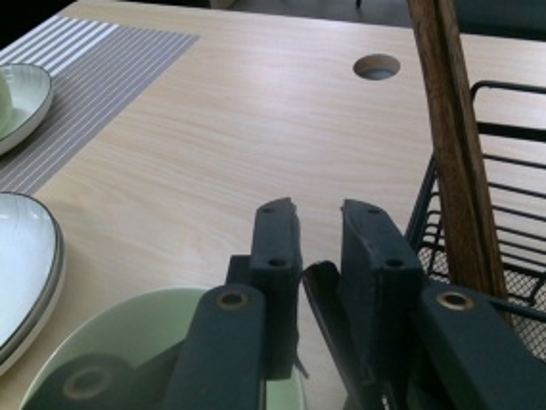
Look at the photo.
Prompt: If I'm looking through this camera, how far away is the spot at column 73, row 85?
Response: 0.525 meters

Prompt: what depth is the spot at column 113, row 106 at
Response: 0.478 meters

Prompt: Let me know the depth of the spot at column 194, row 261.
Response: 0.322 meters

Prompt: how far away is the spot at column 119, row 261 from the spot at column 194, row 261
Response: 0.063 meters

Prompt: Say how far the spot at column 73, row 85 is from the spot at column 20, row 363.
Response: 0.357 meters

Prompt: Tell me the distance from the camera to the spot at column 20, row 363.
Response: 0.292 meters

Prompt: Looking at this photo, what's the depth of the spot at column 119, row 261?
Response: 0.334 meters

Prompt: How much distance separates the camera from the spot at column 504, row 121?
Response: 0.363 meters

